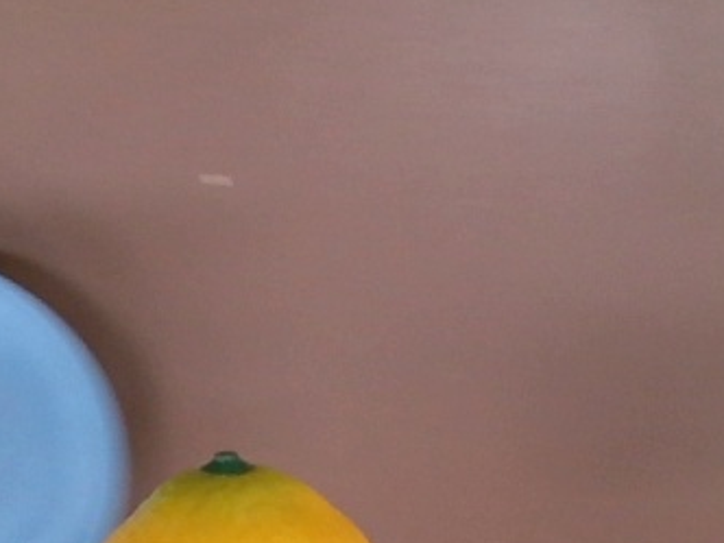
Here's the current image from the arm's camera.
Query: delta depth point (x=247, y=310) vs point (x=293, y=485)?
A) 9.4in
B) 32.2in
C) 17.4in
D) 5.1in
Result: A
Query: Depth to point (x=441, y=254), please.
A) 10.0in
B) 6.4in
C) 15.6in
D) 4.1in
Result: C
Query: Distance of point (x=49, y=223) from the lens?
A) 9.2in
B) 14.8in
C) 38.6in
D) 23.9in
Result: B
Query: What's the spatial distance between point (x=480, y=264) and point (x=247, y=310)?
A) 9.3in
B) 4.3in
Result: B
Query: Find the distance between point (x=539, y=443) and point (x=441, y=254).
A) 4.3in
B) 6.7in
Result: A
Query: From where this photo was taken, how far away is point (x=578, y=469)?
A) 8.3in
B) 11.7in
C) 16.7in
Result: C
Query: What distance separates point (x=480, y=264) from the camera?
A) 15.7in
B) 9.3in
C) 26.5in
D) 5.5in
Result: A
